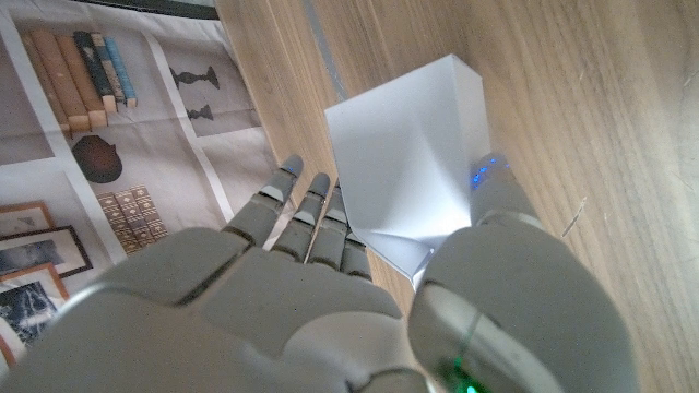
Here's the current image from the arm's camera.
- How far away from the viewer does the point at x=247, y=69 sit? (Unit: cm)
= 49.8
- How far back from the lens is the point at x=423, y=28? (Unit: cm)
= 24.8
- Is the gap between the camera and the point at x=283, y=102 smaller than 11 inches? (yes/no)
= No
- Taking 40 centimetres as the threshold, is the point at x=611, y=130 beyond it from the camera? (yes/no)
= No
